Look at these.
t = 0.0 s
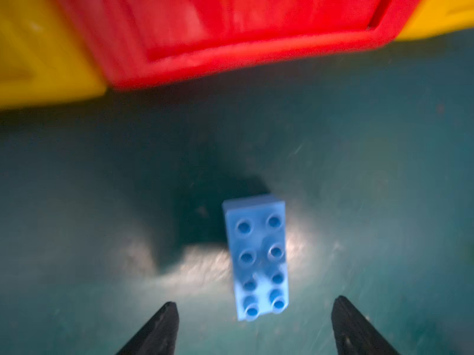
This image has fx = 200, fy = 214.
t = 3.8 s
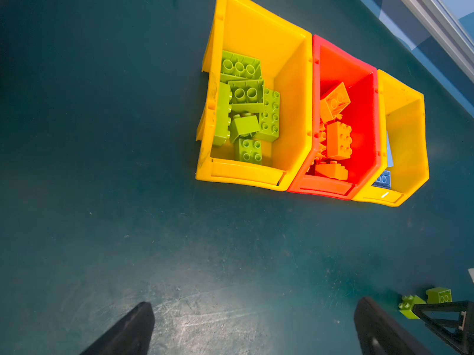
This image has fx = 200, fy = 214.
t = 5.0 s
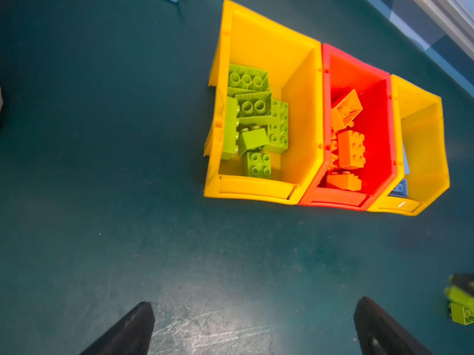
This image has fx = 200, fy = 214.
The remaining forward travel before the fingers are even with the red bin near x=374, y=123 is 9 inches.
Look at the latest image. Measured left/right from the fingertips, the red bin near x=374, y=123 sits 7 inches to the right.
